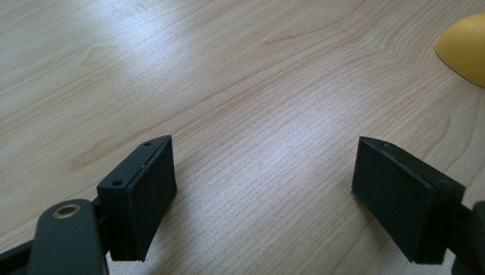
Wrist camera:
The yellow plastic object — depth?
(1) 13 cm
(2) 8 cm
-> 1
